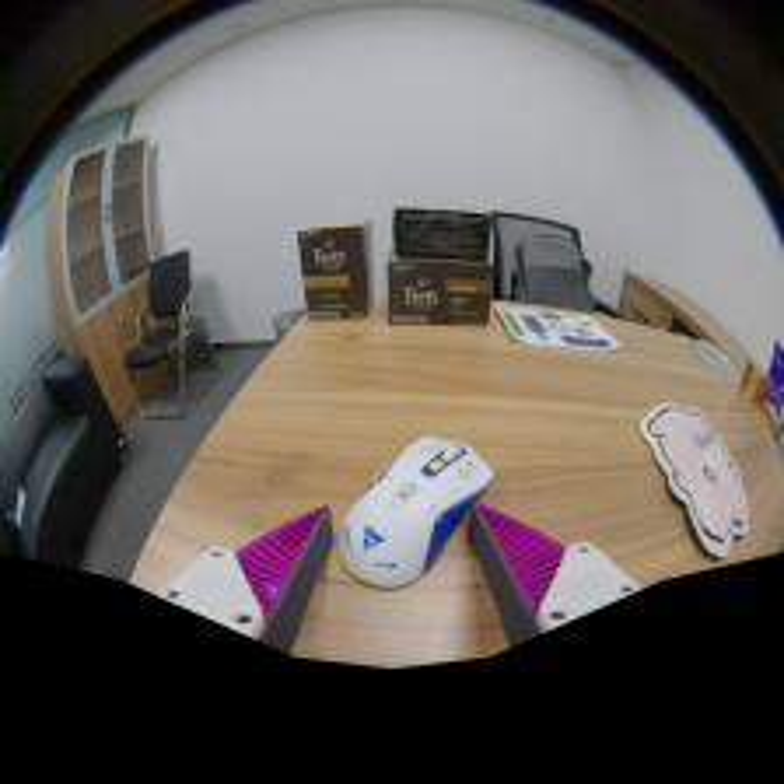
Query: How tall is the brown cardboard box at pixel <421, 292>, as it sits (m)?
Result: 0.099
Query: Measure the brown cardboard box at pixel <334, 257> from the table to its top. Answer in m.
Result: 0.156
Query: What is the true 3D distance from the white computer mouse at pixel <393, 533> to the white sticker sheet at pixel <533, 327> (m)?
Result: 0.435
